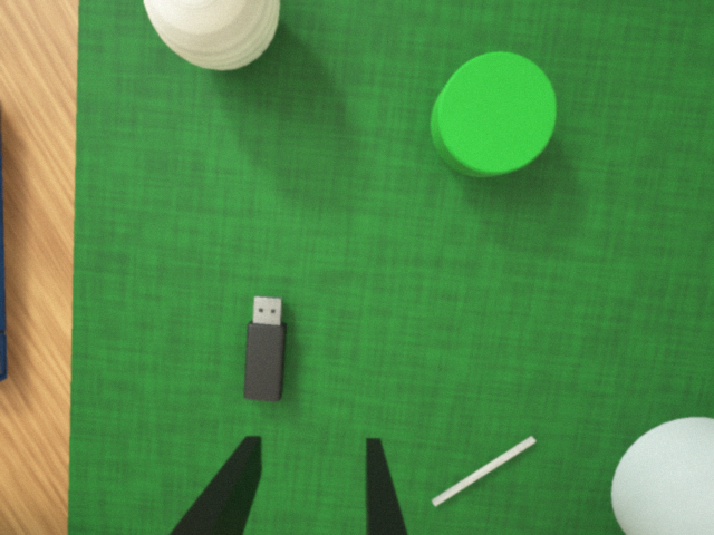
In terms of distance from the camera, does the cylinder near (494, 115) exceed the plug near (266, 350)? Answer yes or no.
no
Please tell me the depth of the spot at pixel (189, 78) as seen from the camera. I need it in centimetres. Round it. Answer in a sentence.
The spot at pixel (189, 78) lies at roughly 19cm from the camera.
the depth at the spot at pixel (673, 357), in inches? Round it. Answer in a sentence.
The estimated depth of the spot at pixel (673, 357) from the camera is 8in.
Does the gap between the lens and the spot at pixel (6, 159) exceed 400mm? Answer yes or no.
no
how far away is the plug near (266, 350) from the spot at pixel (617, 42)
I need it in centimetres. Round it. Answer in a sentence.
The direct distance between the spot at pixel (617, 42) and the plug near (266, 350) works out to 20cm.
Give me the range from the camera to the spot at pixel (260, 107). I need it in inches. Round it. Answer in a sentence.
The estimated depth of the spot at pixel (260, 107) from the camera is 8in.
